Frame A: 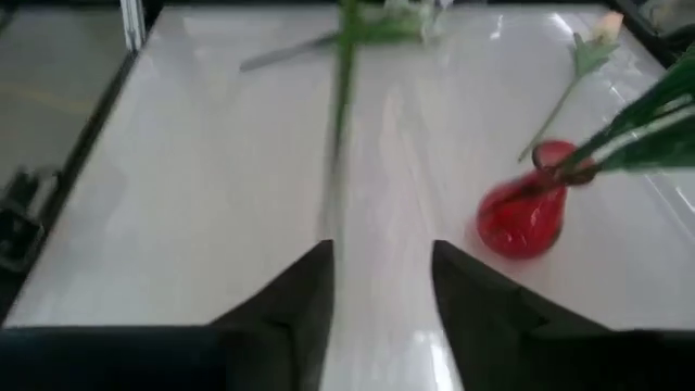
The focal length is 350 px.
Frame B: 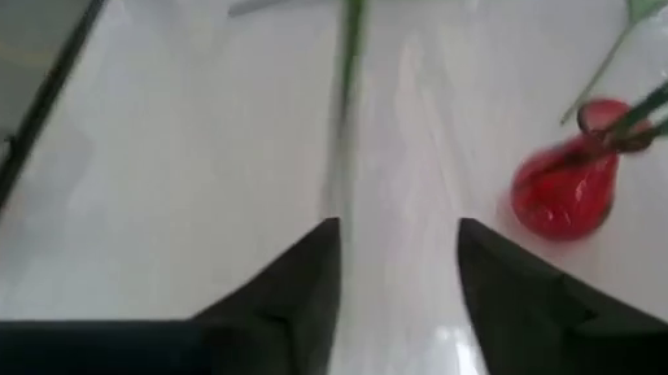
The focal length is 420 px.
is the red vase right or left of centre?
Right.
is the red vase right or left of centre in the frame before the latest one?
Right.
